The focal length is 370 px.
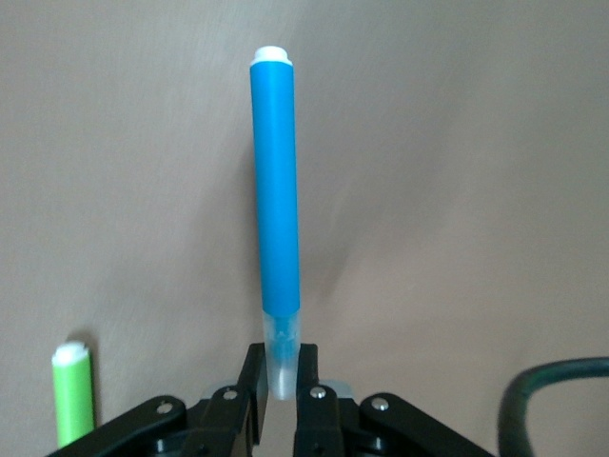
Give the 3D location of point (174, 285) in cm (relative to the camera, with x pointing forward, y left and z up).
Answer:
(19.0, 6.8, -2.9)

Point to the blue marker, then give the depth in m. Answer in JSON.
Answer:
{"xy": [276, 220], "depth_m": 0.128}

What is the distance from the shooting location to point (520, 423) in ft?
0.524

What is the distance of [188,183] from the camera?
0.187m

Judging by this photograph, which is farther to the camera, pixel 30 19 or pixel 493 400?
pixel 493 400

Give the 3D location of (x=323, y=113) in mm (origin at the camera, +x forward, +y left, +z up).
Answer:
(197, -9, 62)

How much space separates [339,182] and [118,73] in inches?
4.79

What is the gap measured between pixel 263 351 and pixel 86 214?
0.110 metres

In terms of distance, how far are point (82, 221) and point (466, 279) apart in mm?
216

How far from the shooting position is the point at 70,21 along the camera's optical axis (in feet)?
0.553

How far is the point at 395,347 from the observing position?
0.725 feet

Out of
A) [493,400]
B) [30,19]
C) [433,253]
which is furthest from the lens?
[493,400]

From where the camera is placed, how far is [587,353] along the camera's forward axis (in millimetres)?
253

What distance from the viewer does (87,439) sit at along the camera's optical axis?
0.096m

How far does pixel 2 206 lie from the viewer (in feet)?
0.559

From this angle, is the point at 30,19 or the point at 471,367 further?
the point at 471,367

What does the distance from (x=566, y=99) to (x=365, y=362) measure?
0.670 ft

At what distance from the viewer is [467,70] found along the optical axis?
21.2 cm
